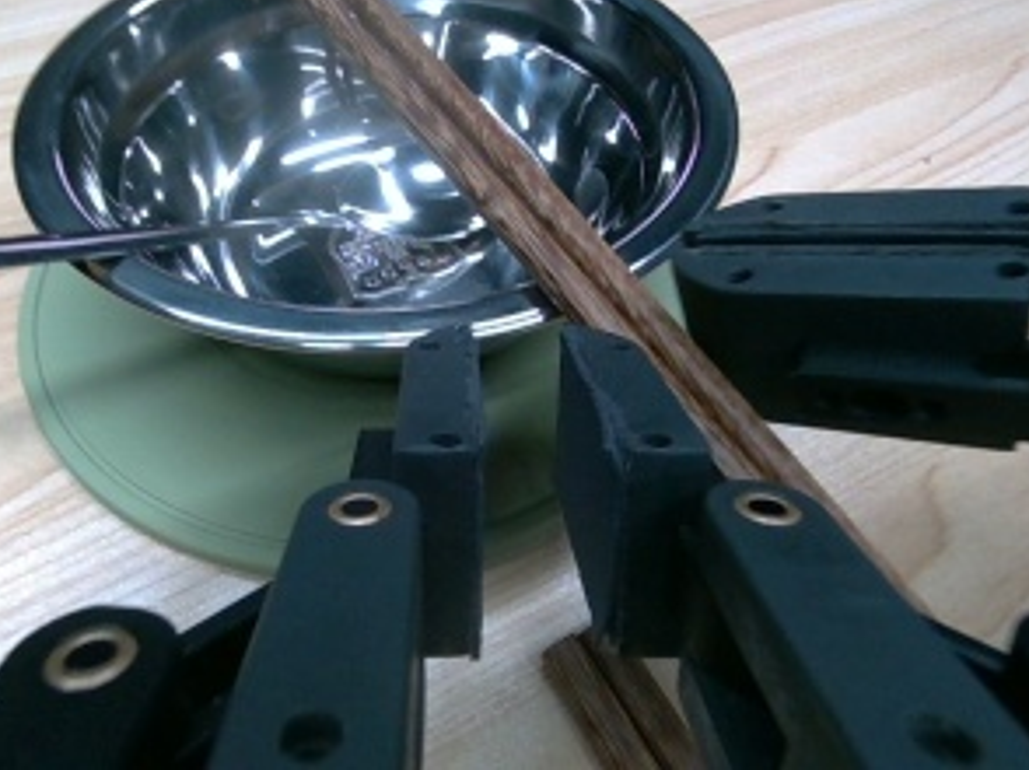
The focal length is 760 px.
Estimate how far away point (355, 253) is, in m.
0.176
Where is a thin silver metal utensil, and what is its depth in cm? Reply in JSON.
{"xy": [47, 250], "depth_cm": 10.8}
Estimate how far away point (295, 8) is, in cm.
18.8
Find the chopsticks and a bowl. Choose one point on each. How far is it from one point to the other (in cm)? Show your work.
Chopsticks: at (523, 194), depth ≈ 11.2 cm
Bowl: at (138, 124), depth ≈ 16.5 cm
Difference in the image plane ≈ 8.2 cm
Depth difference = 16.5 − 11.2 = 5.3 cm
Total distance = √(difference in the image plane² + depth difference²) = √(8.2² + 5.3²) = 9.8 cm
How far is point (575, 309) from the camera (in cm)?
10.1
